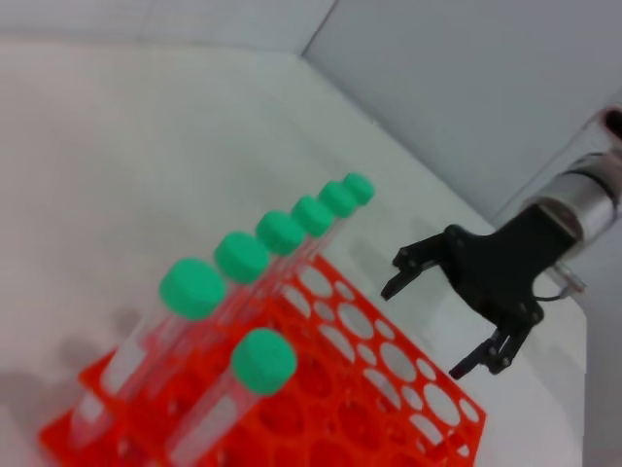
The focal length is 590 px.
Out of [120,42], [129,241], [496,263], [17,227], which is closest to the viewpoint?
[17,227]

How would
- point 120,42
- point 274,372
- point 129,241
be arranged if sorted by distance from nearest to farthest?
point 274,372, point 129,241, point 120,42

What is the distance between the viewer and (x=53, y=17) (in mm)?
491

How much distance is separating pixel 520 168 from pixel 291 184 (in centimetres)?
41.1

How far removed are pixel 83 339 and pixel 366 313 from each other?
0.564 ft

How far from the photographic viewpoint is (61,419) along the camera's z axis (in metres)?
0.25

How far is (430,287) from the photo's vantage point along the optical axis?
1.972ft

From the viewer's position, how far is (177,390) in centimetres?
25.6

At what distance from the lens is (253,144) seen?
0.58 metres

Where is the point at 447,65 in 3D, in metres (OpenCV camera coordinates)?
(0.199, -0.238, 0.830)

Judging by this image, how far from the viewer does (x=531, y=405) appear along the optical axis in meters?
0.56

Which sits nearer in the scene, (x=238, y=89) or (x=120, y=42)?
(x=120, y=42)

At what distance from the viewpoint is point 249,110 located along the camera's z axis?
24.99 inches

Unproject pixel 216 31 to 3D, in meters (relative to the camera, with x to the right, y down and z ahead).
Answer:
(-0.102, -0.237, 0.689)

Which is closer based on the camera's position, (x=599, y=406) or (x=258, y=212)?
(x=258, y=212)

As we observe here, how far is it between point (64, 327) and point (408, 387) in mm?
197

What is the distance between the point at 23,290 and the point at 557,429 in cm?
48.2

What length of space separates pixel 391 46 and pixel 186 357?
705 mm

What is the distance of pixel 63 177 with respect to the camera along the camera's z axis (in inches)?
15.04

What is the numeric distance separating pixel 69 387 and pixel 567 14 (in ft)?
2.41

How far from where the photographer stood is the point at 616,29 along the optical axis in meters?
0.74

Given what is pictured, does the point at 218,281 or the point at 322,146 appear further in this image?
the point at 322,146

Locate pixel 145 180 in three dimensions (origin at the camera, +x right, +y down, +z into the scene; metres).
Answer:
(-0.116, -0.041, 0.433)
